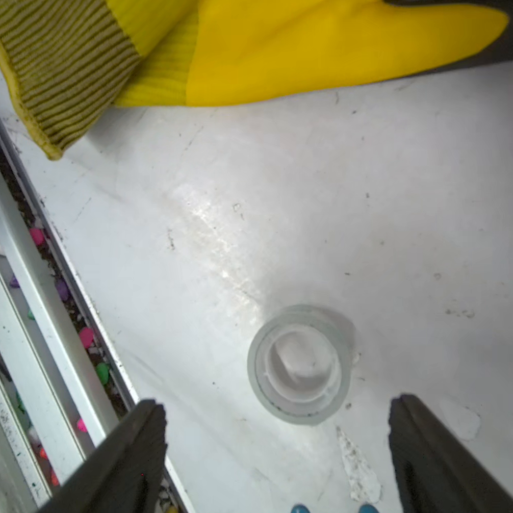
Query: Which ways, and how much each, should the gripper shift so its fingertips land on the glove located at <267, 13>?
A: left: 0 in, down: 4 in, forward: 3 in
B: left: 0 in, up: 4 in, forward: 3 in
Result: B
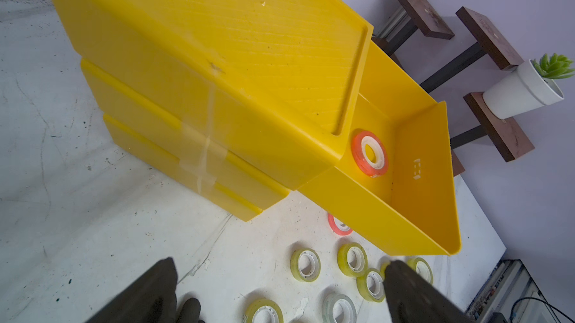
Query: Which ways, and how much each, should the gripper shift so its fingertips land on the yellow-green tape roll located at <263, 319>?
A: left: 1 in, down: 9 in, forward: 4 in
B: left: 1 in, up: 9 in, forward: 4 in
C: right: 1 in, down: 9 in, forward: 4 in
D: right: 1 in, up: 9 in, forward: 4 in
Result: A
